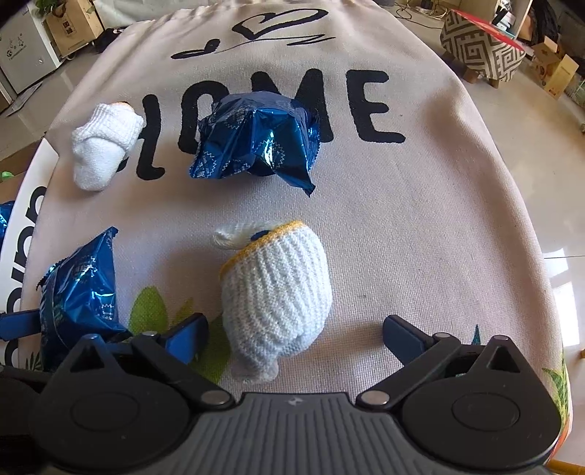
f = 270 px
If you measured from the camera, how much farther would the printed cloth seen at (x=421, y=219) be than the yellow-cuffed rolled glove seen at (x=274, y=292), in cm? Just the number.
6.2
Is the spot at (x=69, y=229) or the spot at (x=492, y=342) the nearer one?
spot at (x=492, y=342)
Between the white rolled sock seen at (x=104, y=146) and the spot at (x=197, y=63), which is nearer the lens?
white rolled sock seen at (x=104, y=146)
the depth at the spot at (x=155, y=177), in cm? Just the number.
19.4
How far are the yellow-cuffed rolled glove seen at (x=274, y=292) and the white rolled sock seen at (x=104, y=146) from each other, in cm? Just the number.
18.3
